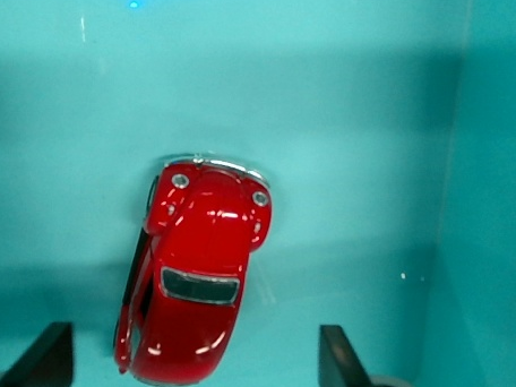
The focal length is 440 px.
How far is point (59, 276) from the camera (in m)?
0.186
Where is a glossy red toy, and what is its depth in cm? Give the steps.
Position in the image: (209, 204)
Opposite edges: (164, 384), (222, 161)
Span in the image = √((222 - 164)² + (384 - 161)²) = 230 px
Actual span ≈ 9.2 cm
Distance from the camera = focal length × actual span / span in the image = 440 × 9.2 / 230 = 17.6 cm
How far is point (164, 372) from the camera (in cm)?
17.1
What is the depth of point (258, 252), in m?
0.199
